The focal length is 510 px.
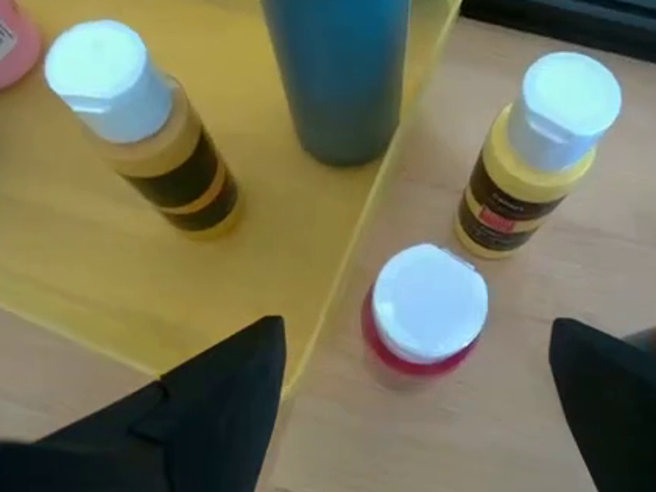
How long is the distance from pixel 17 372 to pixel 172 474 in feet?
0.635

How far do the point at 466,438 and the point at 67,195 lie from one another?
207mm

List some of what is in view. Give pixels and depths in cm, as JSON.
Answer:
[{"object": "yellow tray", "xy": [69, 273], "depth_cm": 23.3}, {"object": "red paint bottle", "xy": [426, 307], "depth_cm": 11.6}]

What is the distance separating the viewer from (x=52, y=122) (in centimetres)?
25.8

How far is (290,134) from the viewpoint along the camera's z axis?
246 millimetres

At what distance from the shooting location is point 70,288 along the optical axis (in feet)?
0.756

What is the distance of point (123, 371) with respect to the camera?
21.7 cm

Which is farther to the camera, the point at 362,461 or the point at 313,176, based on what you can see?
the point at 313,176

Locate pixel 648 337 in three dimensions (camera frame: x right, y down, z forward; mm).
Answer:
(105, 30, 155)

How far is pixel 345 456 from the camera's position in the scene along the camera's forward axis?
19.8 centimetres

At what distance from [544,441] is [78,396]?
7.44 inches

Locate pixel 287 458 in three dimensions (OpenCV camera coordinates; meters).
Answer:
(-0.015, 0.083, 0.200)

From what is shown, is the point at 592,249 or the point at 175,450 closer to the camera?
the point at 175,450

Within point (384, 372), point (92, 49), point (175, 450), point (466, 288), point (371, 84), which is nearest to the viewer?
point (175, 450)

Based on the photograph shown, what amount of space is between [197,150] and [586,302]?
16.9cm

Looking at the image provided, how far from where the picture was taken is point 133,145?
0.159m

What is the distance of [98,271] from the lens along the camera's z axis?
0.232 metres

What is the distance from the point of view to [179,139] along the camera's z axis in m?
0.165
